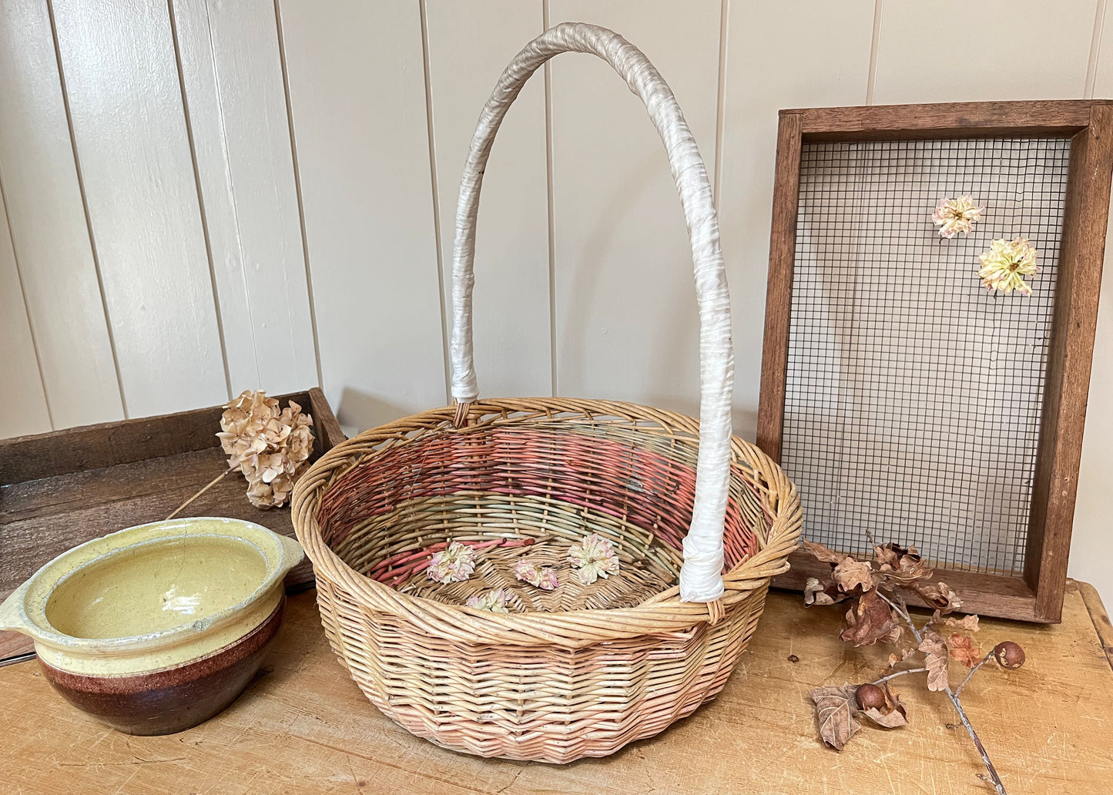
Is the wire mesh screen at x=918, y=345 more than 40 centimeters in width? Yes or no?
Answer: No.
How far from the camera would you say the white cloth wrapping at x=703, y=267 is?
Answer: The white cloth wrapping at x=703, y=267 sits about 55.9 centimeters away.
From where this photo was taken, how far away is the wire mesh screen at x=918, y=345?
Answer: Roughly 80.9 centimeters.
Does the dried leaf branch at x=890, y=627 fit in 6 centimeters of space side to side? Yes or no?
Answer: No.
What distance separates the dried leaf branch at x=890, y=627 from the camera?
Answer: Looks like 68.8 centimeters.
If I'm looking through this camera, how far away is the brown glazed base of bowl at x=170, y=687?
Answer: Approximately 61.3 centimeters.
